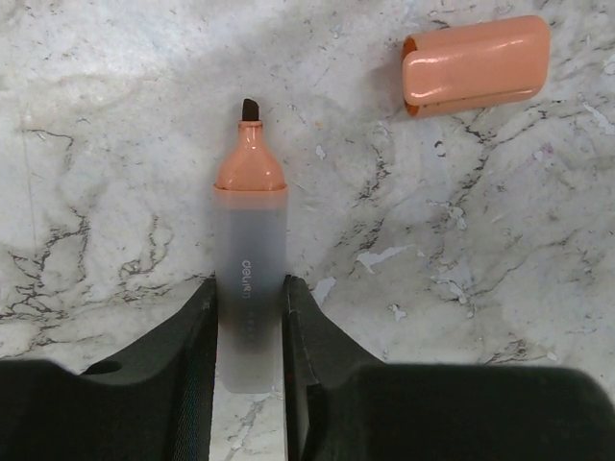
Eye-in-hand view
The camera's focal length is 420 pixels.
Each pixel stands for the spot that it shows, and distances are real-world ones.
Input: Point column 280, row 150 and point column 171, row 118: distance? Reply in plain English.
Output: It comes to 4 cm.
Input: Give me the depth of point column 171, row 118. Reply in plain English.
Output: About 13 cm from the camera.
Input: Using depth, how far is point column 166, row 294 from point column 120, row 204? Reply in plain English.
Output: Just about 4 cm.
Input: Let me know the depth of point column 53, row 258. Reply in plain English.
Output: That's 14 cm.
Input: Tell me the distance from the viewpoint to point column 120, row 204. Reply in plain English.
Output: I'd estimate 13 cm.
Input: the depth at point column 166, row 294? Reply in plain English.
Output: Its depth is about 15 cm.
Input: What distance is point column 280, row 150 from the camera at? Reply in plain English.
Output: The depth is 14 cm.
